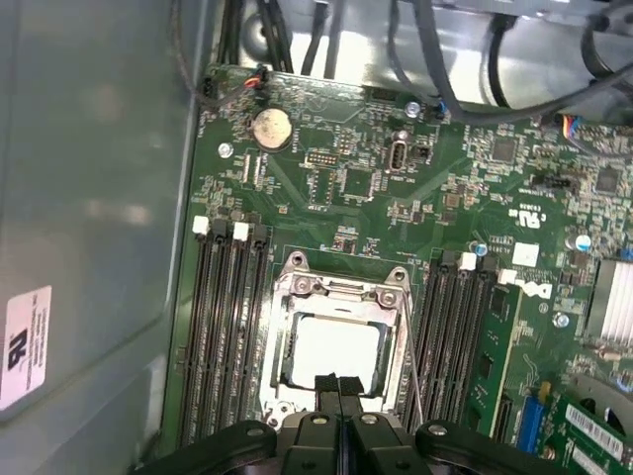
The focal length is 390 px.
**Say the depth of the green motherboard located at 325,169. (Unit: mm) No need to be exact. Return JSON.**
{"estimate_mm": 211}

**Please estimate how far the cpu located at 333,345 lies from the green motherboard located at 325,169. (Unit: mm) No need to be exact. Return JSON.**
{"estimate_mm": 95}

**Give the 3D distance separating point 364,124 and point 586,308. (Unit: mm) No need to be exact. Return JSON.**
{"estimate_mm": 161}

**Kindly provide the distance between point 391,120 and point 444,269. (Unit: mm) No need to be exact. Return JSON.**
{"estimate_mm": 84}

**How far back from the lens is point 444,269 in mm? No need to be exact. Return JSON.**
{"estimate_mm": 204}

